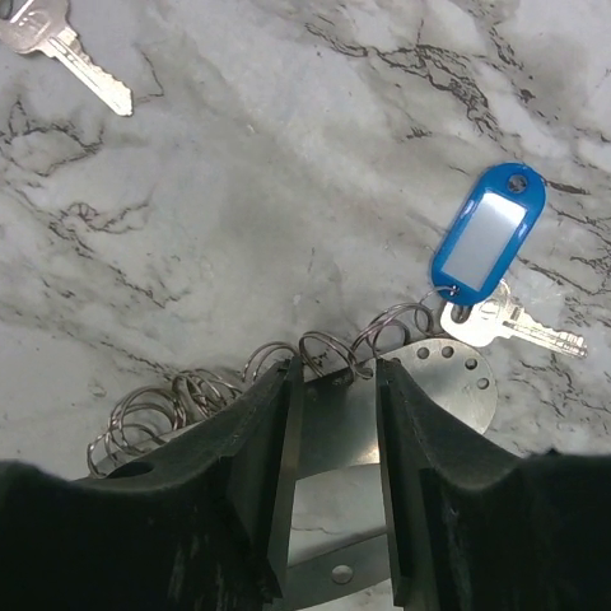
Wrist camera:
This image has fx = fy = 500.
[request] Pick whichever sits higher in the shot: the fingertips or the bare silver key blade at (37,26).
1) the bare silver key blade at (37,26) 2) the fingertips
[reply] 1
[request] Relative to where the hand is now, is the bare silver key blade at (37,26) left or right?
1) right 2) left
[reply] 2
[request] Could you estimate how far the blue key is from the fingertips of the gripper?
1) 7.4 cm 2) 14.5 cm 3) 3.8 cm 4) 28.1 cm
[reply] 1
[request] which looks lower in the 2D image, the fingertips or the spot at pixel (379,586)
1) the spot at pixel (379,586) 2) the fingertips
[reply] 1
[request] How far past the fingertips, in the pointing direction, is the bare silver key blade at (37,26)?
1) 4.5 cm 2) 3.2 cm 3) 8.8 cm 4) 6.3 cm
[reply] 3
